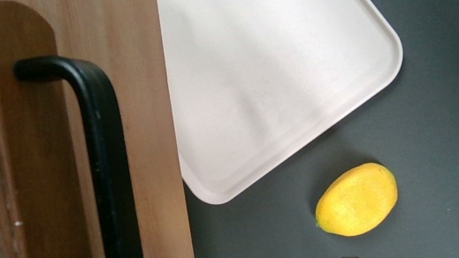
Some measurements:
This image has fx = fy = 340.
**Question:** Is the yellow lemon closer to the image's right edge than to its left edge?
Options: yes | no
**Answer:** yes

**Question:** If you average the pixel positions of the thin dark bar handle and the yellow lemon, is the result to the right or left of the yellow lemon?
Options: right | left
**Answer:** left

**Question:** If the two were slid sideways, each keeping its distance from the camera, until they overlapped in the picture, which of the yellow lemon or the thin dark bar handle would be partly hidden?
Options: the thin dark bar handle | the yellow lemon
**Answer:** the yellow lemon

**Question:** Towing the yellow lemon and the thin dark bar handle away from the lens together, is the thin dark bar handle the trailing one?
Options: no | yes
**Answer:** yes

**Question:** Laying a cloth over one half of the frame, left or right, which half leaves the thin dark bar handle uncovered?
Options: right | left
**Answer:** right

